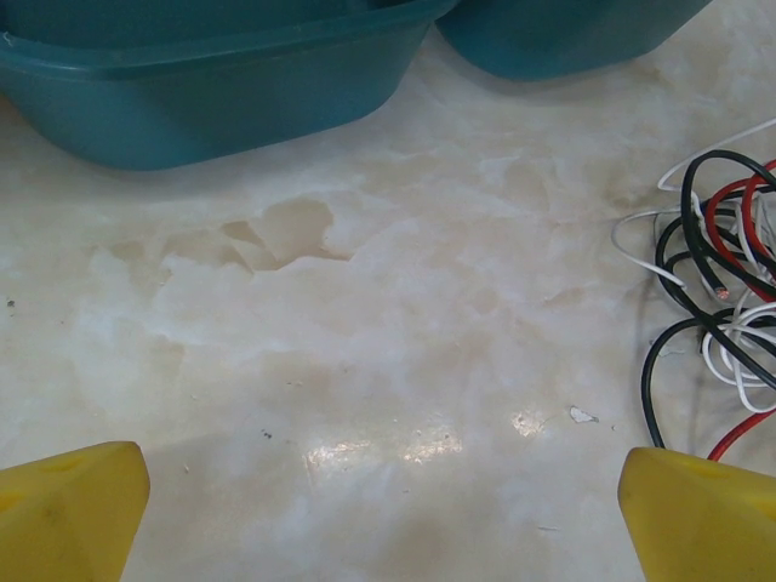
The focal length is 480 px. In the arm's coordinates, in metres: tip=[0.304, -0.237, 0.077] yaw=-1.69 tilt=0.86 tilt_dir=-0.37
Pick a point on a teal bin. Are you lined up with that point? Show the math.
Teal bin: pixel (515, 39)
Where the gripper would land if lowered straight down: (327, 471)
Error right in the picture ≈ 0.061 m
Error up in the picture ≈ 0.161 m
Picture right, in the arm's axes = (cos(yaw), sin(yaw)) = (cos(-1.69), sin(-1.69)) = (-0.119, -0.993)
Picture up, in the arm's axes = (-sin(yaw), cos(yaw)) = (0.993, -0.119)
Move = error right × picture right + error up × picture up = 0.061 × (-0.119, -0.993) + 0.161 × (0.993, -0.119) = (0.153, -0.080) m
New position = tip + move = (0.304, -0.237) + (0.153, -0.080) = (0.457, -0.317) m
Length of the move = √(0.153² + (-0.080)²) = 0.173 m
Lined up (within 0.02 m)? 0.173 ≥ 0.02, so no
